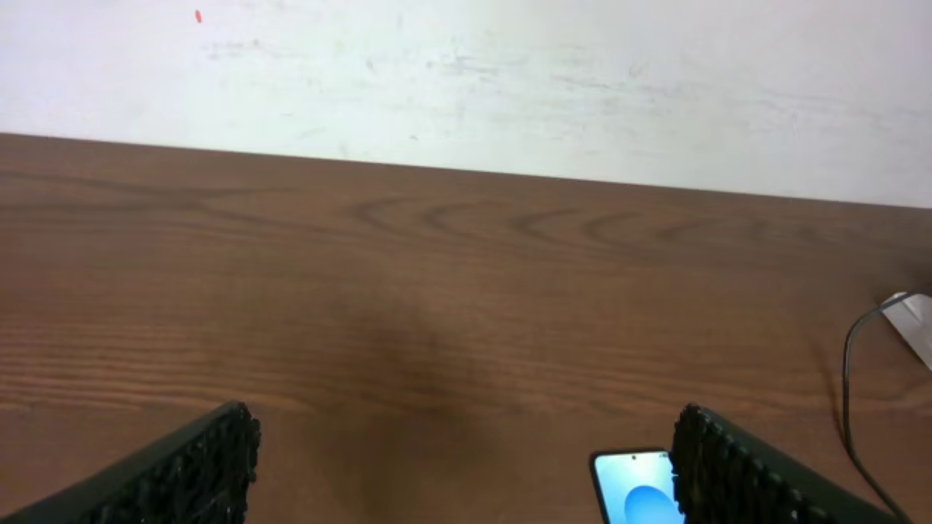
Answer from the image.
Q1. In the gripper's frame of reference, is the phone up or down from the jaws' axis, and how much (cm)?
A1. It's 25.5 cm down.

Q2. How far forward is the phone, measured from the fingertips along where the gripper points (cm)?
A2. 20.1 cm or so.

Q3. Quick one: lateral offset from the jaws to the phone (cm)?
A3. Should be 13.5 cm to the right.

